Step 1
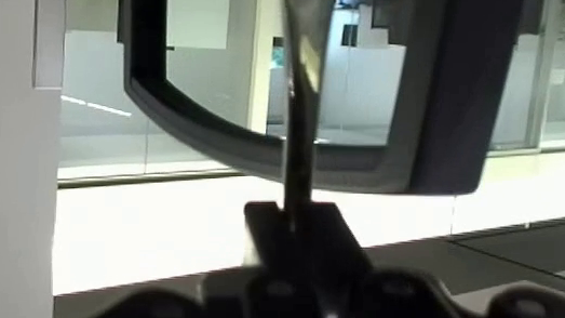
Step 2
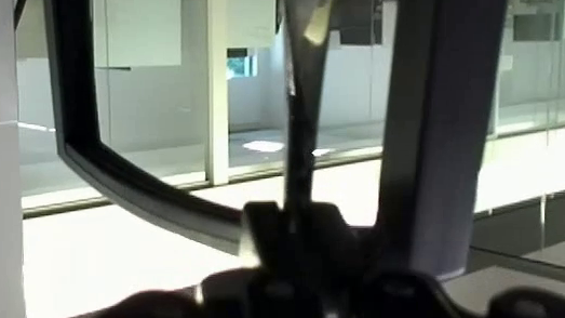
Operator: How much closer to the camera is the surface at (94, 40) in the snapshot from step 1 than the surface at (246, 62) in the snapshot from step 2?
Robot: 0.68 m
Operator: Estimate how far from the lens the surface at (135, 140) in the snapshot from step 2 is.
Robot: 4.39 m
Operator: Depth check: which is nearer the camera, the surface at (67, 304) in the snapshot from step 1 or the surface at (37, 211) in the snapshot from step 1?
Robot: the surface at (37, 211) in the snapshot from step 1
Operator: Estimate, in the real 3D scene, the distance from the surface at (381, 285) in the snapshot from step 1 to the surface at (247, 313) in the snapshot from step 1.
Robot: 0.02 m
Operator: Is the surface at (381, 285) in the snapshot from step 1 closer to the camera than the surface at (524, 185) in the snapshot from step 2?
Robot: yes
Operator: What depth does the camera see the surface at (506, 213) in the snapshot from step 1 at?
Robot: 4.45 m
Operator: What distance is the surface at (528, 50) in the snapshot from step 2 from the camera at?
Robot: 5.19 m
